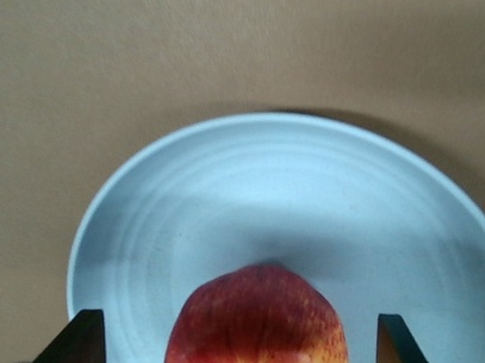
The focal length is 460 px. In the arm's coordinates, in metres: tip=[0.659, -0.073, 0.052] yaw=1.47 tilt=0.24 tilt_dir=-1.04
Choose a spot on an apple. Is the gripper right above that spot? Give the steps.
Apple: at (255, 358)
Spot straight below the gripper: (241, 340)
Gap right in the image ≈ 0.006 m
Gap up in the image ≈ -0.001 m
Image right, in the arm's axes = (cos(yaw), sin(yaw)) = (cos(1.47), sin(1.47)) = (0.101, 0.995)
Image up, in the arm's axes = (-sin(yaw), cos(yaw)) = (-0.995, 0.101)
Move = gap right × image right + gap up × image up = 0.006 × (0.101, 0.995) + (-0.001) × (-0.995, 0.101) = (0.002, 0.006) m
New position = tip + move = (0.659, -0.073) + (0.002, 0.006) = (0.661, -0.067) m
Length of the move = √(0.002² + 0.006²) = 0.006 m
Lined up (within 0.02 m)? 0.006 < 0.02, so yes
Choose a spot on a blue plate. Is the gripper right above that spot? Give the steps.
Blue plate: at (303, 198)
Spot straight below the gripper: (241, 340)
Gap right in the image ≈ 0.016 m
Gap up in the image ≈ 0.039 m
Image right, in the arm's axes = (cos(yaw), sin(yaw)) = (cos(1.47), sin(1.47)) = (0.101, 0.995)
Image up, in the arm's axes = (-sin(yaw), cos(yaw)) = (-0.995, 0.101)
Move = gap right × image right + gap up × image up = 0.016 × (0.101, 0.995) + 0.039 × (-0.995, 0.101) = (-0.037, 0.020) m
New position = tip + move = (0.659, -0.073) + (-0.037, 0.020) = (0.622, -0.053) m
Length of the move = √((-0.037)² + 0.020²) = 0.042 m
Lined up (within 0.02 m)? 0.042 ≥ 0.02, so no
